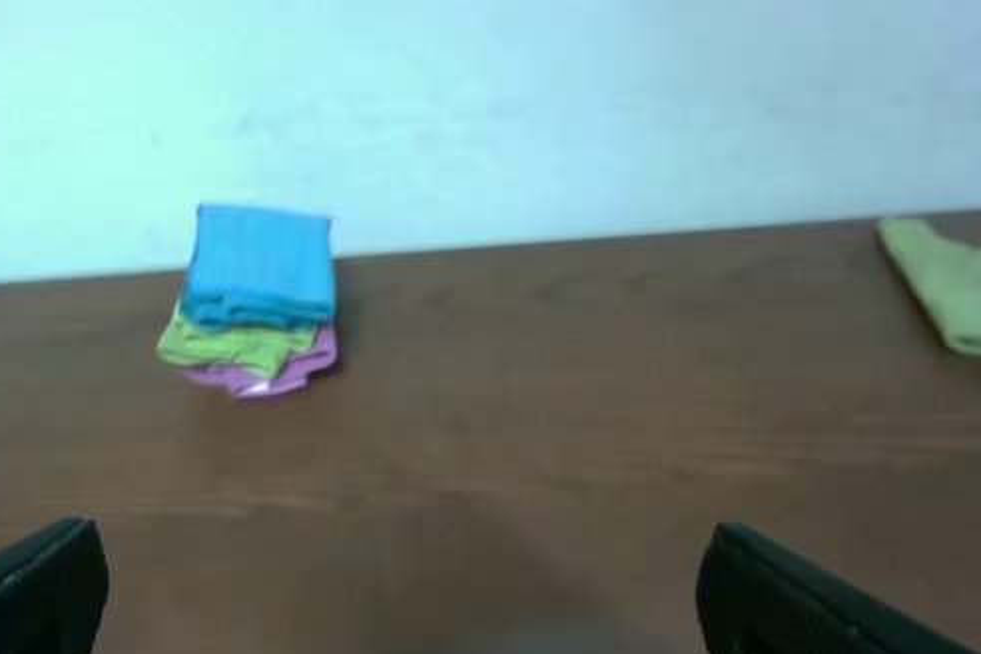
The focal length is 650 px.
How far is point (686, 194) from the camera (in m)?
0.74
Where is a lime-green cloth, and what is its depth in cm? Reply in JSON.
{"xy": [252, 345], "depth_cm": 53.2}
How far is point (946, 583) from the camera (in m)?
0.39
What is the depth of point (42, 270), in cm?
78.4
